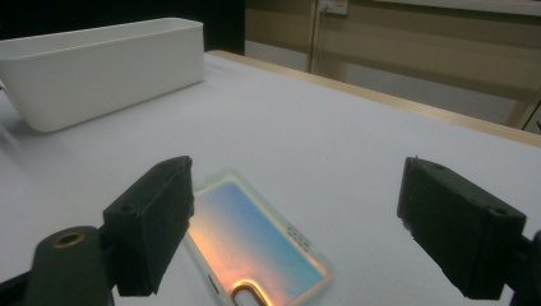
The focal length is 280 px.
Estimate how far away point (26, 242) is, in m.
0.215
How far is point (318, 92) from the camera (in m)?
0.462
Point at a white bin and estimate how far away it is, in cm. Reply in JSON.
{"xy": [78, 73], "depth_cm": 33.0}
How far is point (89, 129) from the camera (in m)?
0.353
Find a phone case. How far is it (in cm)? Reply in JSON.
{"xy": [262, 263], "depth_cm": 20.4}
